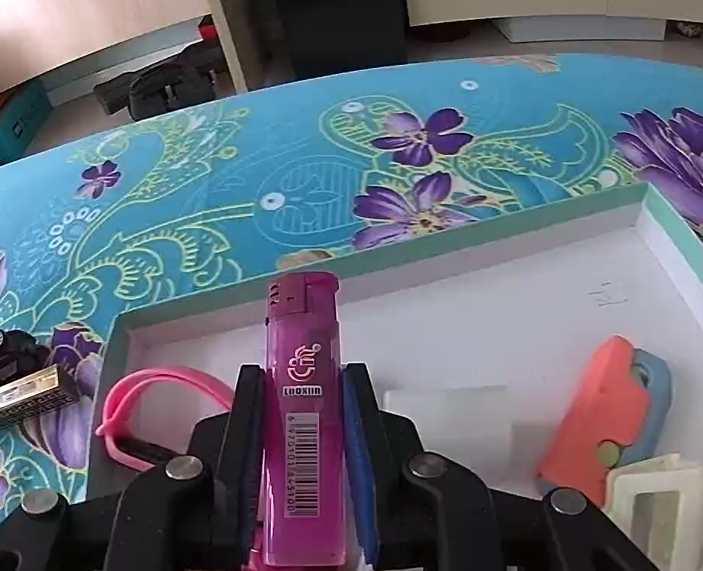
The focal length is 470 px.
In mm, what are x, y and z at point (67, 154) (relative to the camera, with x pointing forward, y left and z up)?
(362, 260, 120)

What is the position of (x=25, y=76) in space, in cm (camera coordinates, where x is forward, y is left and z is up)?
(118.8, 109.4, 70.7)

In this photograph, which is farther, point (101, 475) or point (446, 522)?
point (101, 475)

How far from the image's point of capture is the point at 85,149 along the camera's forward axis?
0.359m

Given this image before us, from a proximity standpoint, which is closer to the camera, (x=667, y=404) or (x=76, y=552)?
(x=76, y=552)

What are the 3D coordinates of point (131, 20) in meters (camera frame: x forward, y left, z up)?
(1.135, 0.648, 0.801)

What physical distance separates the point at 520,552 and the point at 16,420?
10.37 inches

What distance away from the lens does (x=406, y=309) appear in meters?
0.225

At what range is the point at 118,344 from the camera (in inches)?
8.20

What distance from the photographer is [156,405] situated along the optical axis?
8.23 inches

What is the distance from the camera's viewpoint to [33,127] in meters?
1.347

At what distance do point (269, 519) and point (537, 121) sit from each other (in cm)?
29.7

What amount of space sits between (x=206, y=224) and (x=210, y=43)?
3.852 ft

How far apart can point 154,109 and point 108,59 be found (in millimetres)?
602

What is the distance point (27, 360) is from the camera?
22.2 cm

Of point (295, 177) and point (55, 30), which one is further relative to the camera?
point (55, 30)

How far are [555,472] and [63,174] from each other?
40.8 centimetres

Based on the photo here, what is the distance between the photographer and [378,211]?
0.268 meters

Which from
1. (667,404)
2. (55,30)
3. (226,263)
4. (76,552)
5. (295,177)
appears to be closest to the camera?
(76,552)

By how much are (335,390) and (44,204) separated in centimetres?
33.5

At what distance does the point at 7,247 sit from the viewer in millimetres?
300

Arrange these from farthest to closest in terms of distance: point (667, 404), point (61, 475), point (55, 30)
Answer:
point (55, 30) → point (61, 475) → point (667, 404)

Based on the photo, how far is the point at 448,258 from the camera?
0.224 meters
